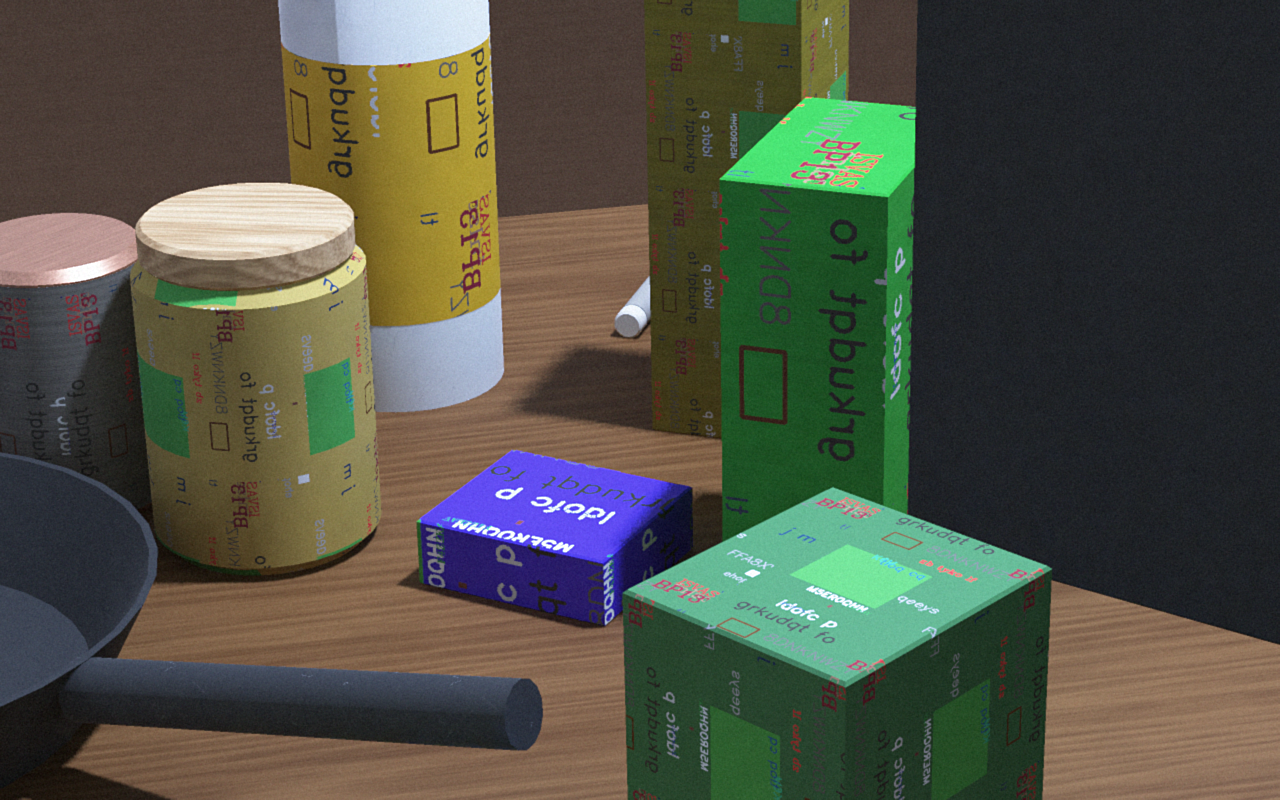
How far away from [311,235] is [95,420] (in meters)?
0.127

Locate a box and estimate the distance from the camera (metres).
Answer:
(817, 311), 0.989 metres

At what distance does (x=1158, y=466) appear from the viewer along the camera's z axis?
0.832m

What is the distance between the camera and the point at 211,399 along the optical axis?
104.6cm

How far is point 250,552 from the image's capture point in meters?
1.070

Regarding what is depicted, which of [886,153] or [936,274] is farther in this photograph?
[886,153]

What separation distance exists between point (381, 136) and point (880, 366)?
28.1 cm

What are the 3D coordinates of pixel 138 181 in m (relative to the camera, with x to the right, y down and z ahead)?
(-0.748, -0.326, 4.225)

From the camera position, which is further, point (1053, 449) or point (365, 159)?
point (365, 159)

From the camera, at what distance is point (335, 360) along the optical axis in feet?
3.463

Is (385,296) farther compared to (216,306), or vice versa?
(385,296)

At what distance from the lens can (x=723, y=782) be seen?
0.620m

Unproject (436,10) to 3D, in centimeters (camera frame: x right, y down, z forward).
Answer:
(-8.3, -15.9, 115.7)

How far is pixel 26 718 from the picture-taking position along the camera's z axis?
0.918m

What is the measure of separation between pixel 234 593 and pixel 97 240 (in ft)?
0.499

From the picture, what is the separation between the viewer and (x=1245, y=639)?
1018mm

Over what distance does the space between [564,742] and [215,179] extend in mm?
3351

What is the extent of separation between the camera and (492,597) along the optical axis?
1056 mm
